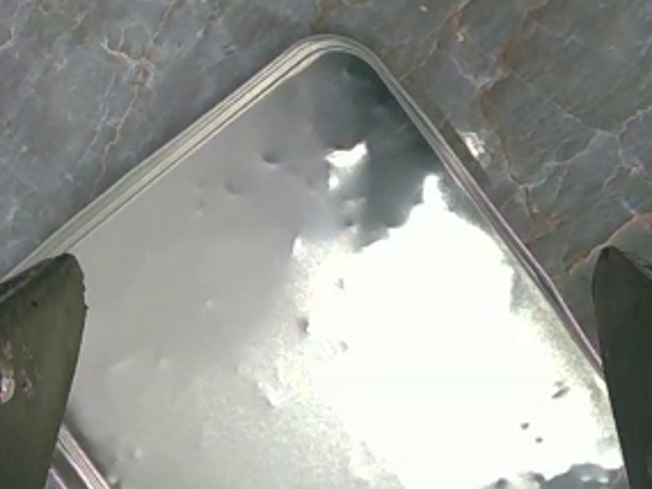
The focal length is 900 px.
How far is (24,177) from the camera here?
324 mm

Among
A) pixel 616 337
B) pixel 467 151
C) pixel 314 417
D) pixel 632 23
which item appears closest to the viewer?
pixel 616 337

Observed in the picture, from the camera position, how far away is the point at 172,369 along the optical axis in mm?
323

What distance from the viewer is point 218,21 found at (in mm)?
291

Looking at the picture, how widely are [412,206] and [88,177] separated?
0.12m

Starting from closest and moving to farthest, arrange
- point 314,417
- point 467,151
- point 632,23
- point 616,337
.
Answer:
point 616,337, point 632,23, point 467,151, point 314,417

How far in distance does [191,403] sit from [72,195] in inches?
3.34

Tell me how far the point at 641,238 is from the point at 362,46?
0.10 m

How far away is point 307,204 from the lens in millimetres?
296

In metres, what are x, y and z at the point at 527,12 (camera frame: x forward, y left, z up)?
(0.265, -0.061, 0.070)

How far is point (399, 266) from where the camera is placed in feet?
0.96

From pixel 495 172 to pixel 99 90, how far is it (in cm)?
13.8

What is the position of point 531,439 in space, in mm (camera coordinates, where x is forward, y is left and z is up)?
(295, -67, -63)

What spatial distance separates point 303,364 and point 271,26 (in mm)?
114

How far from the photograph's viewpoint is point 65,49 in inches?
12.12

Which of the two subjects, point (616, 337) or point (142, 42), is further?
point (142, 42)

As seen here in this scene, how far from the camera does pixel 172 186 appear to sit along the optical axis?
308 millimetres

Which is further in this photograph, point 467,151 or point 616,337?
point 467,151

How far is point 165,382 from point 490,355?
11.6cm

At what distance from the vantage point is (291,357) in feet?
1.02

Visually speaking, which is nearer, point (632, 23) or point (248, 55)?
point (632, 23)

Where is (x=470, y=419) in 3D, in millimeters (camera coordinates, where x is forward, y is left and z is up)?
(299, -47, -57)

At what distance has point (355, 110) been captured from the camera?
28.5cm
